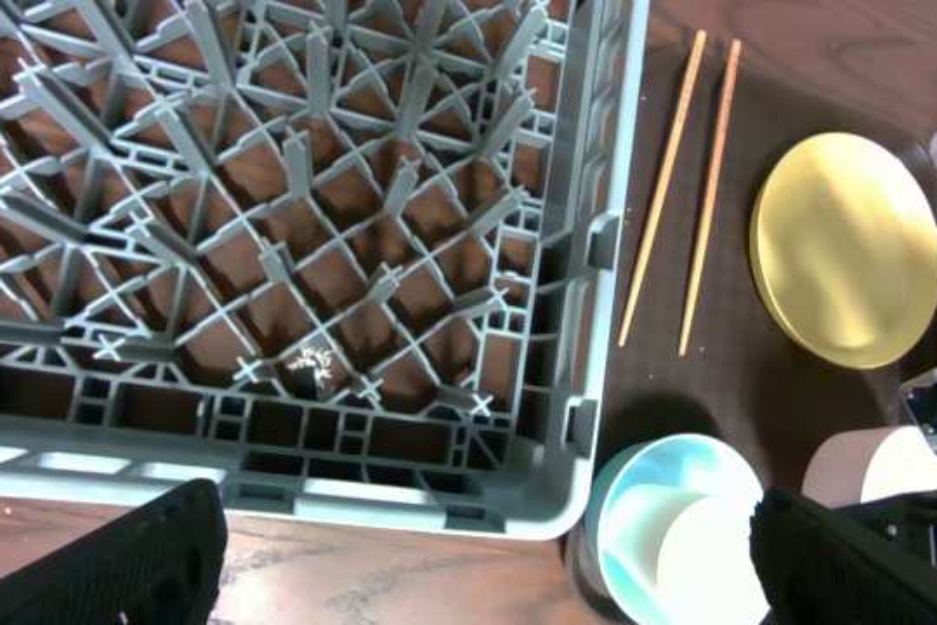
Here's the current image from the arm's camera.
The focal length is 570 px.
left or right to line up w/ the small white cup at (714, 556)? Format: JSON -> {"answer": "right"}
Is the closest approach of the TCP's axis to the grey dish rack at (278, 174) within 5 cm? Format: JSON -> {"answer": false}
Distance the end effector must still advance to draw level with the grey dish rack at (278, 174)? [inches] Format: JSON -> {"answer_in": 10.5}
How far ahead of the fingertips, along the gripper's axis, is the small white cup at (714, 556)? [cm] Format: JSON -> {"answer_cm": 13.8}
